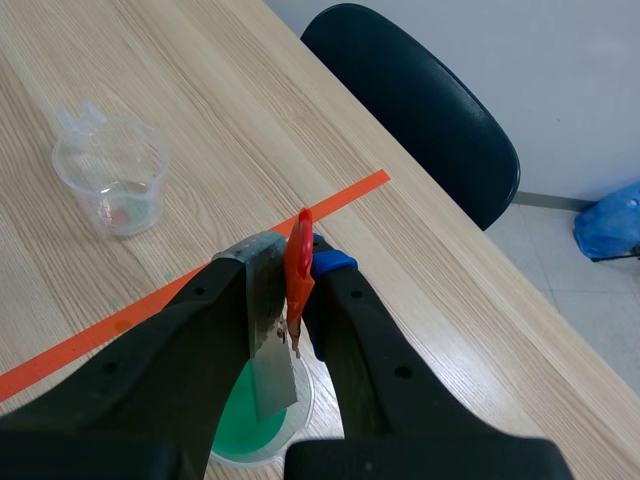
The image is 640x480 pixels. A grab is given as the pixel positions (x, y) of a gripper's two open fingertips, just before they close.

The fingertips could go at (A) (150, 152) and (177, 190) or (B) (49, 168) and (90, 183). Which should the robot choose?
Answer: B

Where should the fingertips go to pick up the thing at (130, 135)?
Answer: [[141, 166], [177, 162]]

